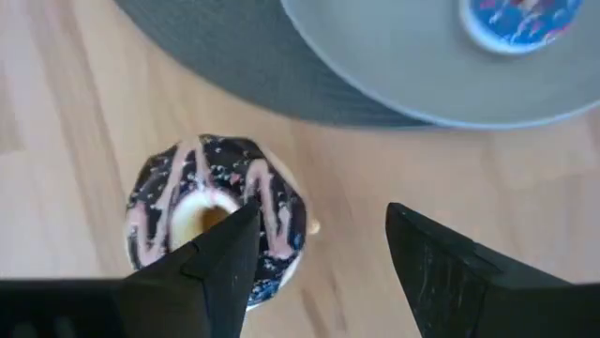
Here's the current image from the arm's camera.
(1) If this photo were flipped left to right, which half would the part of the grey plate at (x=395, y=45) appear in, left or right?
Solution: left
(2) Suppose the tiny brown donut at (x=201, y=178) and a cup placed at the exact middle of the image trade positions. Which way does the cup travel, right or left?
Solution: left
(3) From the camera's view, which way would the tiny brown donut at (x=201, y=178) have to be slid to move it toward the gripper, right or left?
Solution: right
